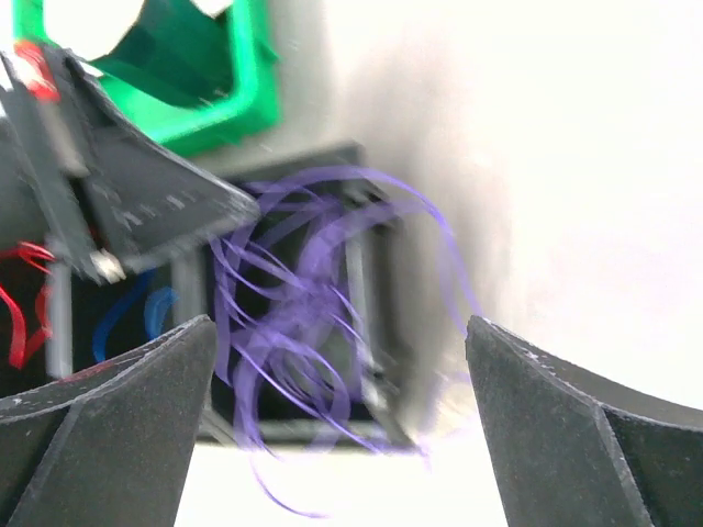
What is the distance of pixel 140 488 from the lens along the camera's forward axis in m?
0.094

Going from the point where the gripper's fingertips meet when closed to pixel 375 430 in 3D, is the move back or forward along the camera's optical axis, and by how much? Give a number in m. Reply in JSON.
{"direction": "forward", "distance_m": 0.099}

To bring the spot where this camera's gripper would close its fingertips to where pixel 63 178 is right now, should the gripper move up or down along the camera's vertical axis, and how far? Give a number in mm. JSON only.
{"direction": "up", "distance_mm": 56}

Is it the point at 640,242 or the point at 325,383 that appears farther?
the point at 325,383

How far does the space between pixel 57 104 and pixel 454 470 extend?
288 mm

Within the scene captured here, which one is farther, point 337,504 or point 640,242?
point 337,504

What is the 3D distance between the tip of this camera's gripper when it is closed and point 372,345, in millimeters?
76

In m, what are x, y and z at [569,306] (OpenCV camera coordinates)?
(0.132, 0.024, 0.259)

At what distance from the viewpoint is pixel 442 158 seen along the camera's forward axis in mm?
295

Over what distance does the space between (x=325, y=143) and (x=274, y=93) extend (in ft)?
0.190

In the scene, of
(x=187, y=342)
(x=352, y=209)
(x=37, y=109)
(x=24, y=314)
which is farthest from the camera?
(x=24, y=314)

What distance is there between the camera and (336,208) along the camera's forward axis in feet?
0.816

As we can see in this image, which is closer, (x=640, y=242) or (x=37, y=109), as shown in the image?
(x=37, y=109)

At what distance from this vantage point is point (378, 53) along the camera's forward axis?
1.048 ft

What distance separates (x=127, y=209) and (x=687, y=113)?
0.309 m

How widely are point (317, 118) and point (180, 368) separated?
0.262m

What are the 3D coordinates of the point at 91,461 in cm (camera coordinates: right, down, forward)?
(-4.6, 3.5, 7.6)

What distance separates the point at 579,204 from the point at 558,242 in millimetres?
26

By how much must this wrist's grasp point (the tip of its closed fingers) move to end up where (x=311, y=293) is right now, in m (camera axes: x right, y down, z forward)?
(-0.021, -0.004, 0.118)

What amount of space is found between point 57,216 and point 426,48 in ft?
0.844

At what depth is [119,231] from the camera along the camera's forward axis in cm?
19.3

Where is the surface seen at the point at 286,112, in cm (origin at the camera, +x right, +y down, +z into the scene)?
(-5.2, -12.4, 34.5)

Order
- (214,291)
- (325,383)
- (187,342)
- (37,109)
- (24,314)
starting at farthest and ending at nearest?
(24,314) → (325,383) → (214,291) → (37,109) → (187,342)

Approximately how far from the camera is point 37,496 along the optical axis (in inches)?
2.50

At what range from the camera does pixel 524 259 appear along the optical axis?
0.887 feet

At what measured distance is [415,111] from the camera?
305 mm

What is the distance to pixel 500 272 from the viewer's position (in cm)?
27.5
